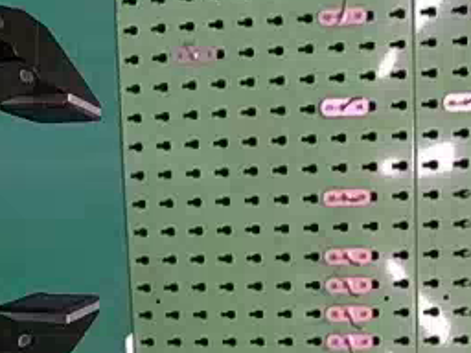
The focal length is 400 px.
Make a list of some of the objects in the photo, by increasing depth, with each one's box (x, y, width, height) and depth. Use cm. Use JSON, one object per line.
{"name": "pink pegboard hook", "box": [318, 7, 52, 21], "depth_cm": 64.6}
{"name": "pink pegboard hook", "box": [320, 97, 52, 21], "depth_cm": 65.4}
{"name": "pink pegboard hook", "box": [322, 189, 53, 19], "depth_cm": 66.3}
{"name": "pink pegboard hook", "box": [173, 46, 50, 18], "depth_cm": 66.8}
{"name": "pink pegboard hook", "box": [324, 248, 49, 19], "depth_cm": 66.8}
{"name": "pink pegboard hook", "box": [326, 305, 47, 20], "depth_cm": 67.1}
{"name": "pink pegboard hook", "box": [326, 278, 47, 18], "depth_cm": 67.3}
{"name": "pink pegboard hook", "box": [326, 333, 51, 18], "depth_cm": 67.5}

